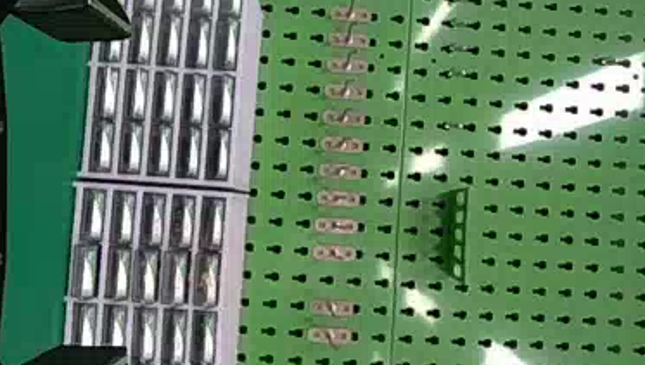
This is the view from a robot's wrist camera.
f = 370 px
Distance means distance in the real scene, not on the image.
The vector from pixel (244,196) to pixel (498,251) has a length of 18.8 inches.
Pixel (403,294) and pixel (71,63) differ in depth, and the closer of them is pixel (71,63).
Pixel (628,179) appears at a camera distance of 28.0 inches.
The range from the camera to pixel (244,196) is 25.3 inches.
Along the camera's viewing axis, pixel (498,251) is 27.2 inches out.
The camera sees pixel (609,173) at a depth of 27.9 inches.
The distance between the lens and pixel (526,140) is 27.9 inches.
